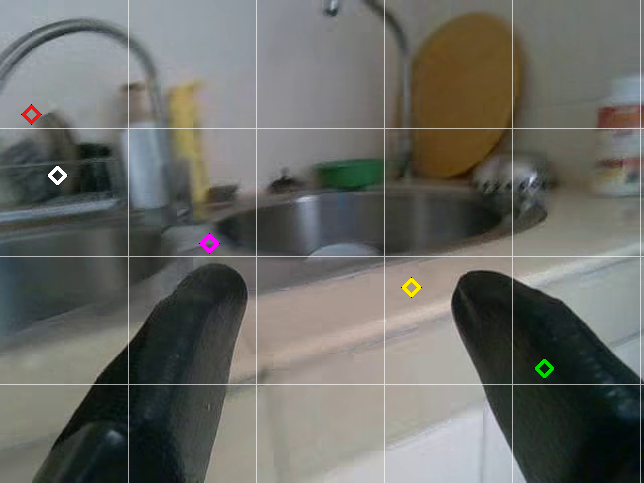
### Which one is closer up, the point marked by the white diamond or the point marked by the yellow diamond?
point marked by the yellow diamond

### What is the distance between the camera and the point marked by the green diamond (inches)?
2.6

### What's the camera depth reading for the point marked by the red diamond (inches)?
23.3

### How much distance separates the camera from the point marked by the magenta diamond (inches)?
17.0

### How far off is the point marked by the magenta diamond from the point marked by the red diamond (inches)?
15.5

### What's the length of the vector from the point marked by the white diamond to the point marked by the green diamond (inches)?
25.9

